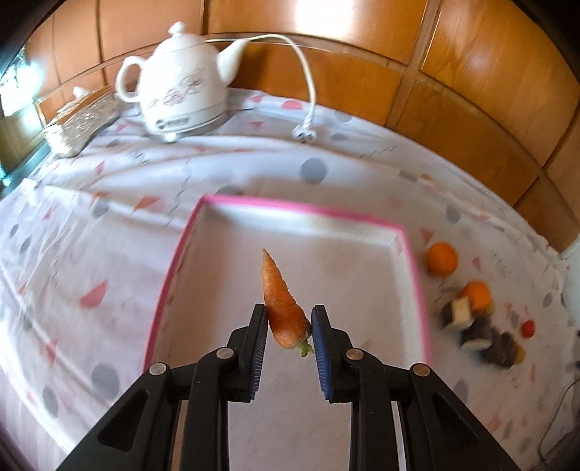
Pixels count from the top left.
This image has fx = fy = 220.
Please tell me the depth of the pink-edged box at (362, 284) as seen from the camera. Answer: approximately 18.4 cm
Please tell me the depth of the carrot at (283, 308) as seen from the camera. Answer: approximately 11.0 cm
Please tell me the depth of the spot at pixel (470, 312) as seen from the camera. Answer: approximately 15.6 cm
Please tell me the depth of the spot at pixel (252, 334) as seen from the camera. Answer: approximately 8.5 cm
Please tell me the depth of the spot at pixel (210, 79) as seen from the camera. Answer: approximately 23.4 cm
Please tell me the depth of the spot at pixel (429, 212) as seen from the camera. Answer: approximately 26.3 cm
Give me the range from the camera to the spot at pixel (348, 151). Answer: approximately 30.6 cm
